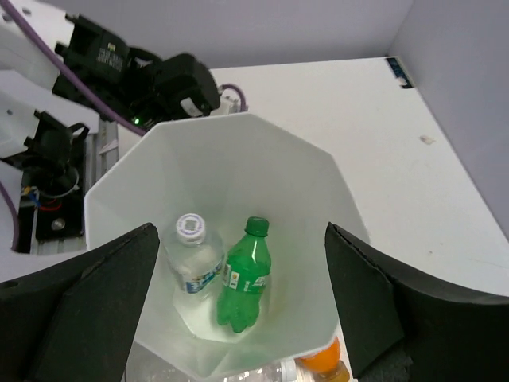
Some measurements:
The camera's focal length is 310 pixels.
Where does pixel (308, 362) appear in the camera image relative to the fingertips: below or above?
below
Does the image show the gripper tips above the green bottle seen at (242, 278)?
yes
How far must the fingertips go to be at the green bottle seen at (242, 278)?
0.244 metres
